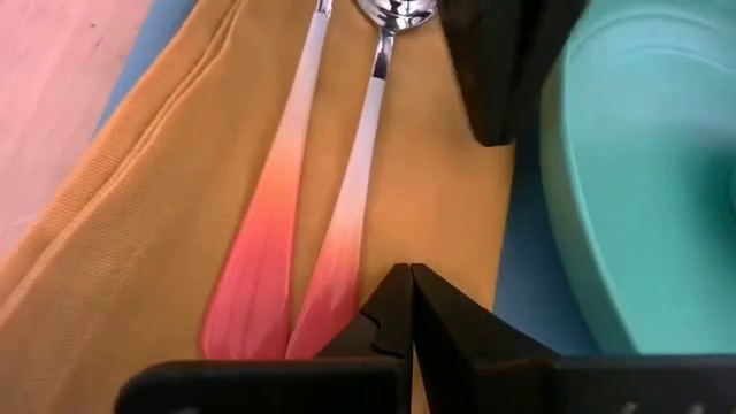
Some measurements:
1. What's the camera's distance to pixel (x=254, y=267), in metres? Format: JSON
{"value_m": 0.095}
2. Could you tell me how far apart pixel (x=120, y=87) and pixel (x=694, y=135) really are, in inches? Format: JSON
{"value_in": 8.8}
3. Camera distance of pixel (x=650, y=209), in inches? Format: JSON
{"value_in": 5.5}
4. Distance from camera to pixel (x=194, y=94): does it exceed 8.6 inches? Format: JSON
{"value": false}
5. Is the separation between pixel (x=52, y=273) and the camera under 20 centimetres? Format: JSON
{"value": true}
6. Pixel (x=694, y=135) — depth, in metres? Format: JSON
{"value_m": 0.163}
